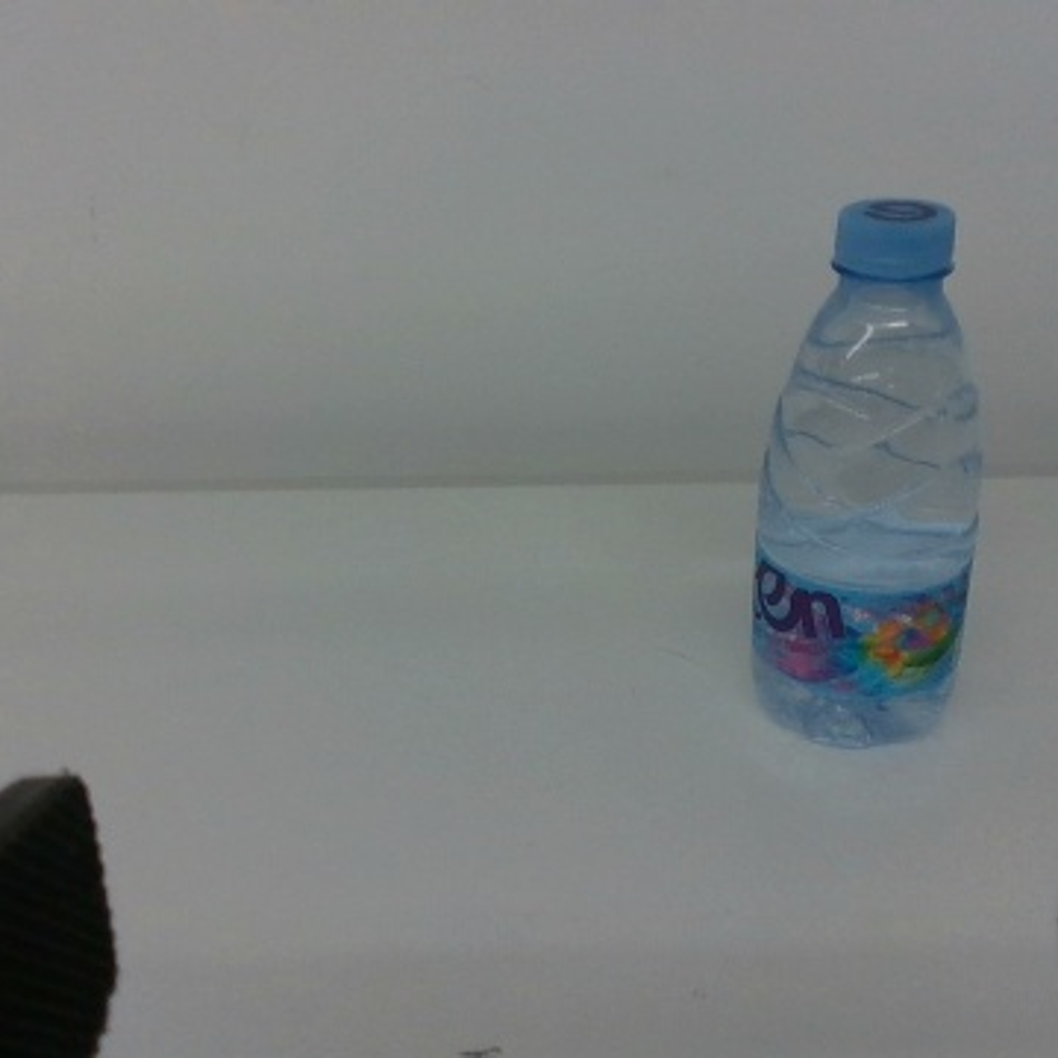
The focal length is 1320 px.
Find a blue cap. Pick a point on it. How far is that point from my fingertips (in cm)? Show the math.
Where the fingertips would meet: at (601, 894), depth ≈ 11.9 cm
Blue cap: at (897, 233), depth ≈ 35.5 cm
Forward = object depth - fingertip depth = 35.5 - 11.9 = 23.6 cm
Right of the fingertips ≈ 9.4 cm
Down from the fingertips ≈ -11.3 cm
Total distance = √(forward² + right² + down²) = √(23.6² + 9.4² + (-11.3)²) = 27.8 cm
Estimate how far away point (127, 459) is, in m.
0.657
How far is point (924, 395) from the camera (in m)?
0.368
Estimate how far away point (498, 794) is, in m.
0.413
